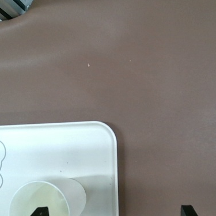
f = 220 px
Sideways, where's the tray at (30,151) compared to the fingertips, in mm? Probably 142mm left.
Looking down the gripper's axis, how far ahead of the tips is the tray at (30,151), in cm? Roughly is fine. Around 19cm to go.
